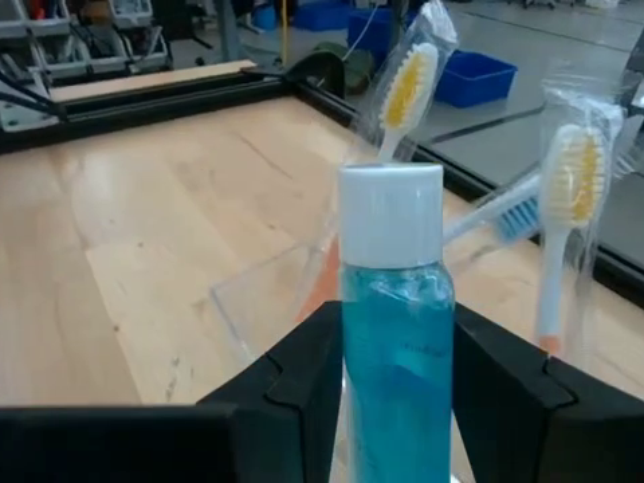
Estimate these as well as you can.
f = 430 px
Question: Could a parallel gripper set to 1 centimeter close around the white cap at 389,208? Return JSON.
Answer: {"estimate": false}

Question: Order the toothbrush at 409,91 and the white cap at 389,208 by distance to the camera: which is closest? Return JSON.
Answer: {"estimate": "white cap"}

